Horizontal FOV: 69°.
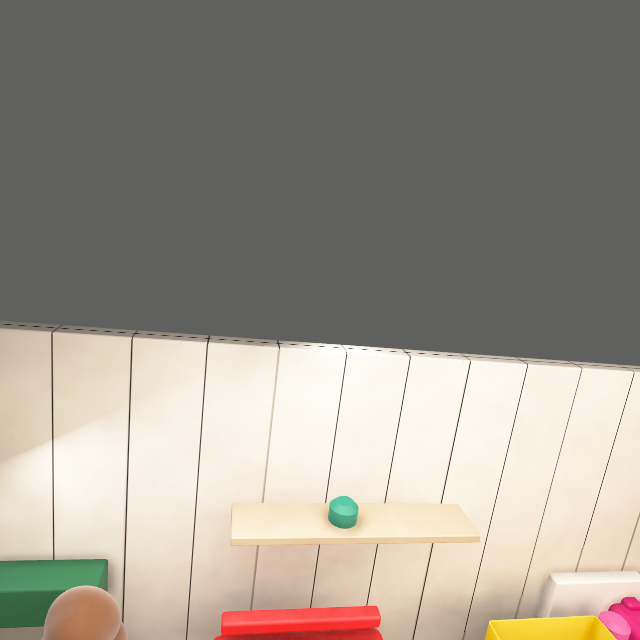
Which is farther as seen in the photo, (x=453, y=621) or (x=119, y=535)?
(x=453, y=621)

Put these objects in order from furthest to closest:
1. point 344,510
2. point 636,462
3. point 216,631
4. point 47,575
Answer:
1. point 636,462
2. point 216,631
3. point 47,575
4. point 344,510

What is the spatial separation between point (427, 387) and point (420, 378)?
5.0 cm

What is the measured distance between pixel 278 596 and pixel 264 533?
0.657 m

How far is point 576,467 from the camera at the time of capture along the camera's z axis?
80.06 inches

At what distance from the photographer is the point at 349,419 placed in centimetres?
179.1

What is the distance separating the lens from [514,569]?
2.119 m

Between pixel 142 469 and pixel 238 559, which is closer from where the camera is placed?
pixel 142 469

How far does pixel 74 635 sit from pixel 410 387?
1.315m

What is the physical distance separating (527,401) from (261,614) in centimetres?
128.6

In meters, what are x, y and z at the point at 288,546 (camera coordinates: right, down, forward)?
(-0.127, 0.916, 1.886)

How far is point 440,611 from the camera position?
6.911 feet

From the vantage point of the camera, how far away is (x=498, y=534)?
2.053m

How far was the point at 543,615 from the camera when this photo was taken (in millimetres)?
2174

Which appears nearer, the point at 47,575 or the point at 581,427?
the point at 47,575

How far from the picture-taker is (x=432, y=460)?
6.234 ft

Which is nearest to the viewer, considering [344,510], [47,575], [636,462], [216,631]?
[344,510]

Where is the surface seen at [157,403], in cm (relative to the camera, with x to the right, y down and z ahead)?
(-57.5, 29.5, 164.8)

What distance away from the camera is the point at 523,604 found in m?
2.181

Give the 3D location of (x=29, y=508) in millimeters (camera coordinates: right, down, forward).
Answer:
(-1037, 673, 1665)

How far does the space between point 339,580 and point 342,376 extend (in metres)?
0.919

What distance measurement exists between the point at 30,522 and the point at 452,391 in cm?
163.4

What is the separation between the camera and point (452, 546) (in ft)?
6.649
